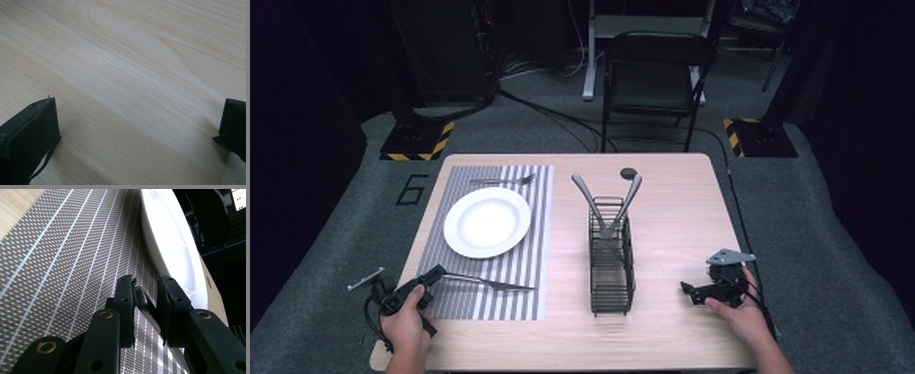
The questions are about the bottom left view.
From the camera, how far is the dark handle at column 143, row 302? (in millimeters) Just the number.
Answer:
92
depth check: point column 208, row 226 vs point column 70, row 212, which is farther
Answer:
point column 208, row 226
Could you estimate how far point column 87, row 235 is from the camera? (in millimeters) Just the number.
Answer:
129
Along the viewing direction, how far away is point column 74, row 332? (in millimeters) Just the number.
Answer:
97
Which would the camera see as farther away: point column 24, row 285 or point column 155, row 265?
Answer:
point column 155, row 265
